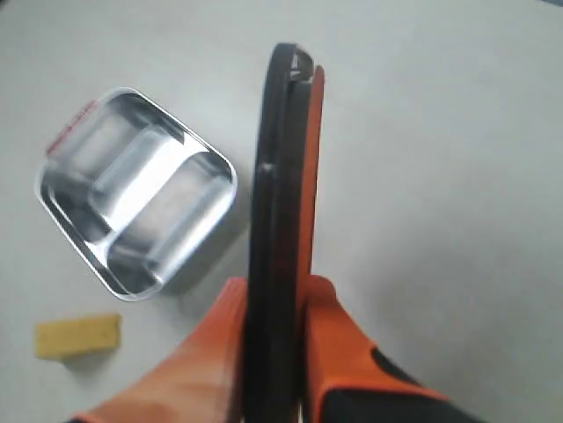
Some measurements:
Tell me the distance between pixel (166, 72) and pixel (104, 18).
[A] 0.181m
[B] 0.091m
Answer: [A]
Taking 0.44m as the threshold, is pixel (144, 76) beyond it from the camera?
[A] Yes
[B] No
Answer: [A]
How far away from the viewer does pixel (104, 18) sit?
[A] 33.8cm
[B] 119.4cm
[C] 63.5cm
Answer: [C]
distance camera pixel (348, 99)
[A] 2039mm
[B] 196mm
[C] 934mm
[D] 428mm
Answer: [D]
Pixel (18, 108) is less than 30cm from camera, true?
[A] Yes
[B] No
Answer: [B]
